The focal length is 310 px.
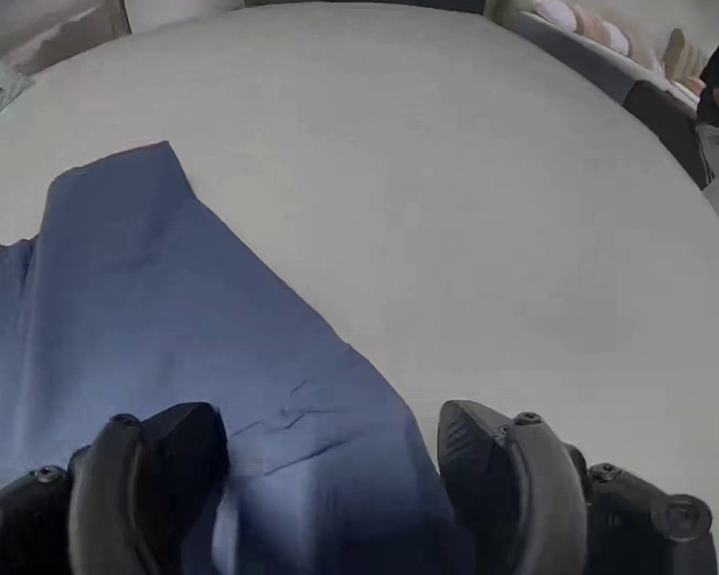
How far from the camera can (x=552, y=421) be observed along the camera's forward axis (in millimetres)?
105

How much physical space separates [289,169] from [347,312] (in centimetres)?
10.0

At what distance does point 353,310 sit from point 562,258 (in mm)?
120

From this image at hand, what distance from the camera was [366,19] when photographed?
471 millimetres

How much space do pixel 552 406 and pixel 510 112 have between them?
10.36 inches

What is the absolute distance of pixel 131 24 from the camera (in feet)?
4.322

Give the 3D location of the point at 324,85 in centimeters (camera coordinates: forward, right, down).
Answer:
(24.8, -2.9, -18.5)

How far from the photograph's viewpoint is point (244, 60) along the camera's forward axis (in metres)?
0.295

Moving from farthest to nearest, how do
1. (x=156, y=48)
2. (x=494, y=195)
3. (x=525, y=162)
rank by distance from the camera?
1. (x=156, y=48)
2. (x=525, y=162)
3. (x=494, y=195)

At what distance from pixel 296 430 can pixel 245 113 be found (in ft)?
0.752

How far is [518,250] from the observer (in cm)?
15.2

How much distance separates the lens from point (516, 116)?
0.802 ft

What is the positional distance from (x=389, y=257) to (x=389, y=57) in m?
0.313

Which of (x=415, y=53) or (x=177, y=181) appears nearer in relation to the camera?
(x=177, y=181)

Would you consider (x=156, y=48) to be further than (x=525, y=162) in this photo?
Yes

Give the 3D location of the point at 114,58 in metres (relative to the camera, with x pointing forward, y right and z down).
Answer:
(0.398, -0.511, -0.478)

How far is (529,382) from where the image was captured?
0.376 ft

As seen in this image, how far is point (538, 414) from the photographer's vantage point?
0.349 feet

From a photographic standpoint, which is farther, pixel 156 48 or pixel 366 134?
pixel 156 48

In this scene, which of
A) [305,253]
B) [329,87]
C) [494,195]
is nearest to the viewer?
[305,253]

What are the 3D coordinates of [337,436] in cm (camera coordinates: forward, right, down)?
(13.3, -0.9, 6.8)

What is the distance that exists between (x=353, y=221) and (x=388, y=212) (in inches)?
0.77

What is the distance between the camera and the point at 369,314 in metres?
0.127
